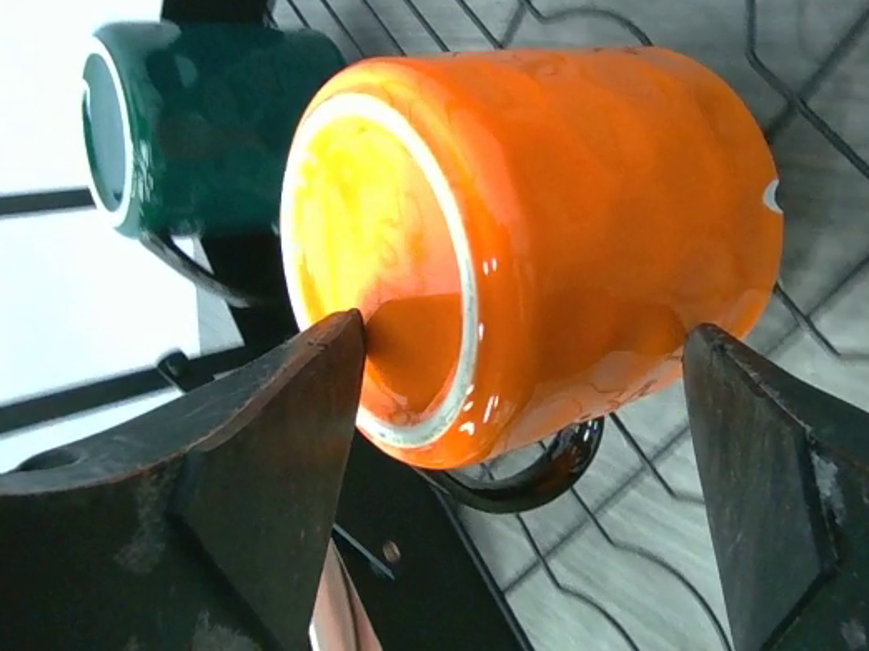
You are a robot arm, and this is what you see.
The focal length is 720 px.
Prompt: Would turning the camera left swing it toward or away from the green mug near 200,89?
A. toward
B. away from
Response: A.

Prompt: If they were exactly equal in size, which would fill less of the frame: the green mug near 200,89 or the orange mug near 528,193?
A. the green mug
B. the orange mug
Response: A.

Prompt: In the picture, if the orange mug near 528,193 slid a little to the right, would the sideways gap between the orange mug near 528,193 and the green mug near 200,89 widen?
A. yes
B. no
Response: A.

